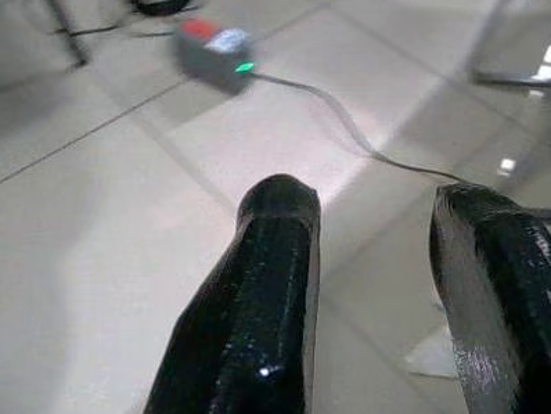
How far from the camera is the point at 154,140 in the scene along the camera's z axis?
3.554 feet

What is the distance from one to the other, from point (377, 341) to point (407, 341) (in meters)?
0.046

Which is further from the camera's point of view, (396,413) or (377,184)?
(377,184)

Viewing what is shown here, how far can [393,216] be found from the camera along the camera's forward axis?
94.2cm

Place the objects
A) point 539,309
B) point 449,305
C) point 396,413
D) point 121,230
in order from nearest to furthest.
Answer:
point 539,309, point 449,305, point 396,413, point 121,230

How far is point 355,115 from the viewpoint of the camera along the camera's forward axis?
1076 millimetres

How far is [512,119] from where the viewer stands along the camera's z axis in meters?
1.034

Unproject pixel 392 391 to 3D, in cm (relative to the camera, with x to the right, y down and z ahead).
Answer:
(17.0, 26.4, 81.7)

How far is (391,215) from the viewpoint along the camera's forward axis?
94.4 cm

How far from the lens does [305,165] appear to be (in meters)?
1.020

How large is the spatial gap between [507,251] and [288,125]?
1.021m

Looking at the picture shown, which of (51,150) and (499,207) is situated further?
(51,150)

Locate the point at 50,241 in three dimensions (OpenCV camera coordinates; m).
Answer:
(-0.370, 0.055, 0.976)

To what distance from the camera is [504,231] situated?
7.2 cm

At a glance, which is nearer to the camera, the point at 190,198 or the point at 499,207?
the point at 499,207

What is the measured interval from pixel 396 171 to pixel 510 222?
37.00 inches

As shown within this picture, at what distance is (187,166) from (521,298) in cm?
99.8

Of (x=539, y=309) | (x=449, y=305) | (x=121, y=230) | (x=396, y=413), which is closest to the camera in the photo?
(x=539, y=309)

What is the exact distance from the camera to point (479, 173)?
0.970m

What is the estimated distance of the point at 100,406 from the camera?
0.846 metres

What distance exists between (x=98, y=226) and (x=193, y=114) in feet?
0.932

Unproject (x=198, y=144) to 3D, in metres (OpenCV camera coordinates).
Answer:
(-0.142, -0.118, 1.068)

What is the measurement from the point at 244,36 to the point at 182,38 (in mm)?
126
